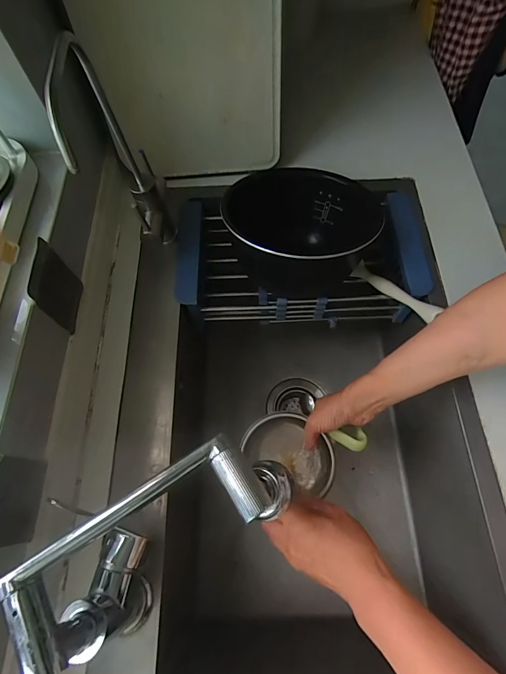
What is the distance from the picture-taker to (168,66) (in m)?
0.465

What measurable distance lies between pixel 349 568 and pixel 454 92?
2.715 ft

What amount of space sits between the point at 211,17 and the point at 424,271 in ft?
1.388

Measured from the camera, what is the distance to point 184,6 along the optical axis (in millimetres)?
409

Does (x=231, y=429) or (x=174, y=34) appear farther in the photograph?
(x=231, y=429)

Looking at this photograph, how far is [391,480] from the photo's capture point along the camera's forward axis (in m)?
0.581

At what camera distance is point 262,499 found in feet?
0.894

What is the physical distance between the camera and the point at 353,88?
0.972 meters

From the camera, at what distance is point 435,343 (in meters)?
0.380

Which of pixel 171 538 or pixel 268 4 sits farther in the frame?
pixel 171 538

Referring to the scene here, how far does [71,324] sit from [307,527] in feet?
1.159

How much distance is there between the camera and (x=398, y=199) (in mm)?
581

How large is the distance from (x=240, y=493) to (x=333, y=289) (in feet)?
1.307

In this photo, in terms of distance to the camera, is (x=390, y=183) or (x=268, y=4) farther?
(x=390, y=183)

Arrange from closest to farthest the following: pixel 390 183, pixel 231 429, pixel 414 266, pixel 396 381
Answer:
pixel 396 381
pixel 414 266
pixel 390 183
pixel 231 429

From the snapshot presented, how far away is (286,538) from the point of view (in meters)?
0.363

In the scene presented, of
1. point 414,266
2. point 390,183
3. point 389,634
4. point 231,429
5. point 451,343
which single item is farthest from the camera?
point 231,429

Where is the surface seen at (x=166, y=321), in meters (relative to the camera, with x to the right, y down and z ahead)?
(-0.122, -0.022, 0.499)

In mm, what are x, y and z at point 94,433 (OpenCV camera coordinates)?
(-199, 121, 445)

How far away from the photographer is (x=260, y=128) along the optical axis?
0.533 metres

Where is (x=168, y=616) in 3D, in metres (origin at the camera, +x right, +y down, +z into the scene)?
(-0.110, 0.366, 0.463)

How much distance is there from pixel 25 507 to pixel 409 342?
43.2 centimetres

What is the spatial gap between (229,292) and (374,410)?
303 mm
